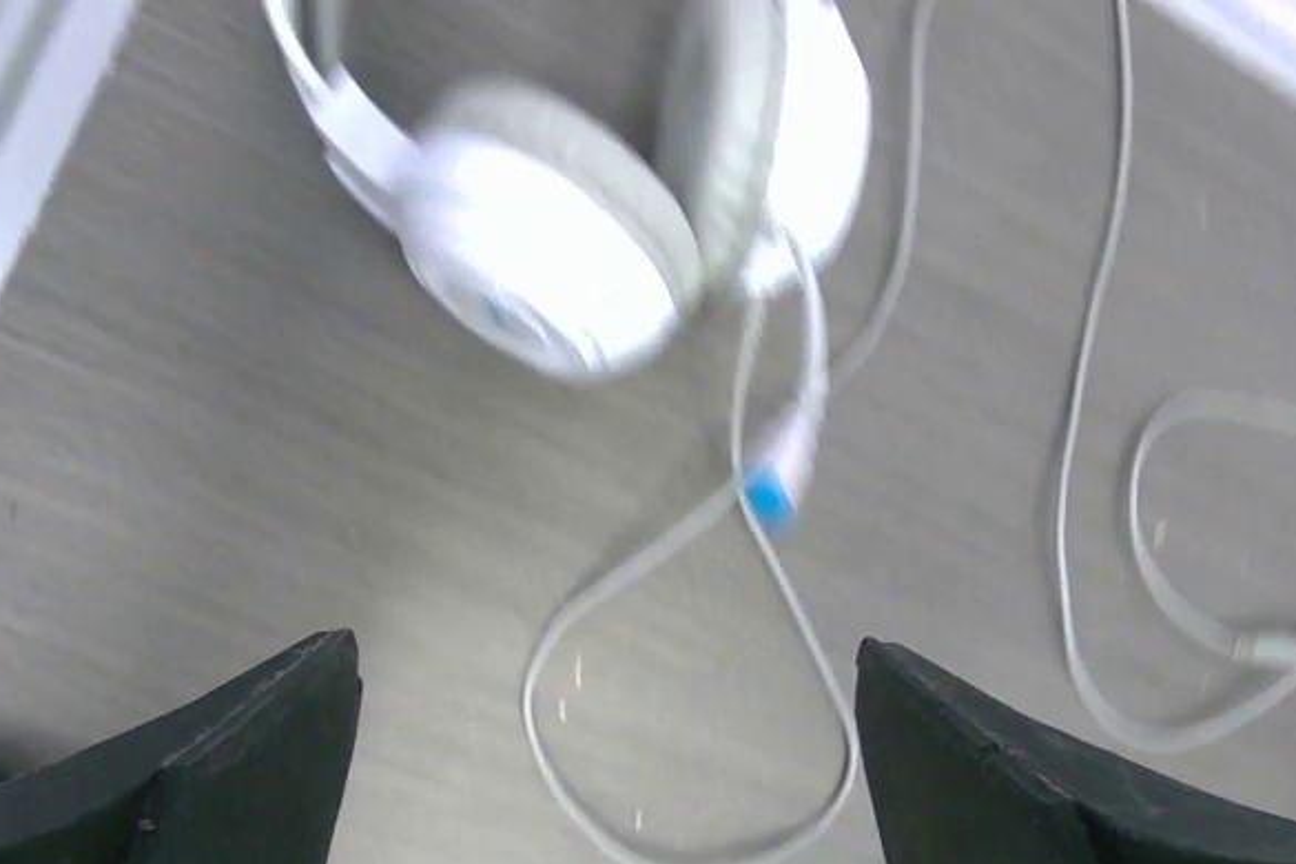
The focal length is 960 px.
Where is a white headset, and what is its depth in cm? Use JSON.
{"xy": [570, 242], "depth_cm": 27.4}
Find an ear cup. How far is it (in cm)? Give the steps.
Pixel: (499, 109)
Opposite edges: (454, 88), (698, 254)
Apparent size = sqrt((698 - 454)**2 + (254 - 88)**2) = 295 px
Real size ~ 8.7 cm
Distance = focal length * real size / apparent size = 960 * 8.7 / 295 = 28.3 cm
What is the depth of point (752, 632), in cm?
39.1
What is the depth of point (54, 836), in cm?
7.0
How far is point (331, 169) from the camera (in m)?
0.348
